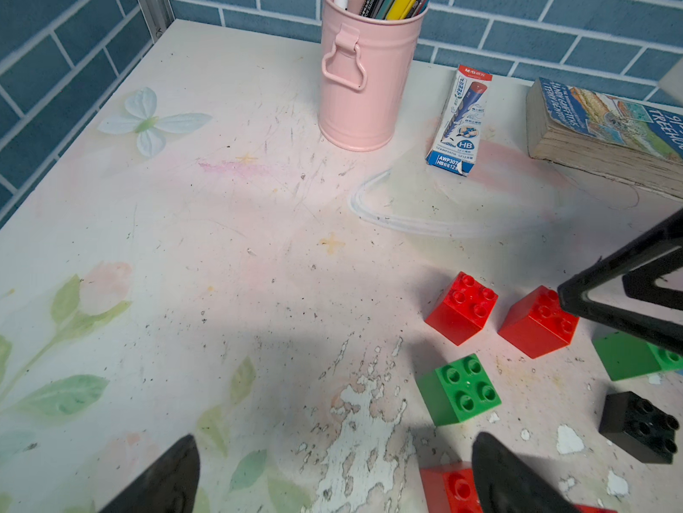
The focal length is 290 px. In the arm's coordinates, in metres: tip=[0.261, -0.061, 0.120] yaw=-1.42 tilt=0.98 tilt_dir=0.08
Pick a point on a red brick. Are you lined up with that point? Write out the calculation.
Red brick: pixel (448, 488)
Where the gripper would land if it went straight down: (316, 443)
Gap right in the picture ≈ 0.073 m
Gap up in the picture ≈ -0.021 m
Picture right, in the arm's axes = (cos(yaw), sin(yaw)) = (cos(-1.42), sin(-1.42)) = (0.150, -0.989)
Picture up, in the arm's axes = (-sin(yaw), cos(yaw)) = (0.989, 0.150)
Move = gap right · picture right + gap up · picture up = 0.073 · (0.150, -0.989) + (-0.021) · (0.989, 0.150) = (-0.010, -0.075) m
Target = tip + move = (0.261, -0.061) + (-0.010, -0.075) = (0.251, -0.136) m
Length of the move = √((-0.010)² + (-0.075)²) = 0.076 m
Lined up (within 0.02 m)? 0.076 ≥ 0.02, so no
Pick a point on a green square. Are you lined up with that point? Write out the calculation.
Green square: pixel (460, 388)
Where the gripper would land if it went straight down: (316, 443)
Gap right in the picture ≈ 0.089 m
Gap up in the picture ≈ 0.028 m
Picture right, in the arm's axes = (cos(yaw), sin(yaw)) = (cos(-1.42), sin(-1.42)) = (0.150, -0.989)
Picture up, in the arm's axes = (-sin(yaw), cos(yaw)) = (0.989, 0.150)
Move = gap right · picture right + gap up · picture up = 0.089 · (0.150, -0.989) + 0.028 · (0.989, 0.150) = (0.041, -0.084) m
Target = tip + move = (0.261, -0.061) + (0.041, -0.084) = (0.302, -0.145) m
Length of the move = √(0.041² + (-0.084)²) = 0.093 m
Lined up (within 0.02 m)? 0.093 ≥ 0.02, so no
